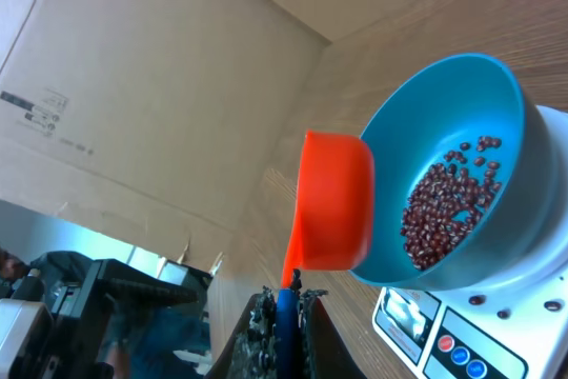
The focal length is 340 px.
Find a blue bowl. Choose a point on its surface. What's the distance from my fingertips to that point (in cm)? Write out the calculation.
Where the fingertips would meet: at (296, 313), depth ≈ 9.5 cm
Blue bowl: at (460, 103), depth ≈ 26.4 cm
Ahead = object depth − fingertip depth = 26.4 − 9.5 = 16.9 cm
Right of the fingertips ≈ 12.6 cm
Down from the fingertips ≈ -10.0 cm
Total distance = √(ahead² + right² + down²) = √(16.9² + 12.6² + (-10.0)²) = 23.3 cm
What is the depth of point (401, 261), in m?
0.272
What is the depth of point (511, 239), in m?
0.181
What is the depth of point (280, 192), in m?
0.784
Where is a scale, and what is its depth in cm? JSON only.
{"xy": [504, 336], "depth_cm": 21.1}
